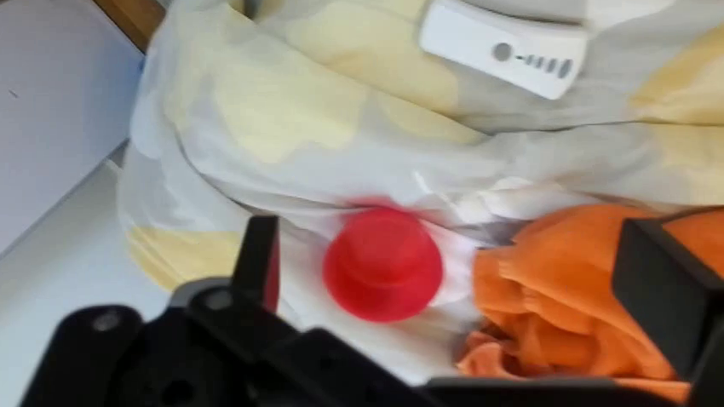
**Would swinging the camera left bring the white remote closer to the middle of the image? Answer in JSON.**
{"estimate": "no"}

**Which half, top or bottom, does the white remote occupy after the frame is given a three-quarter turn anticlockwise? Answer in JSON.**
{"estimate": "bottom"}

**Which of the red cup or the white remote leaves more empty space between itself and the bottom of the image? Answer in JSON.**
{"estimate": "the white remote"}

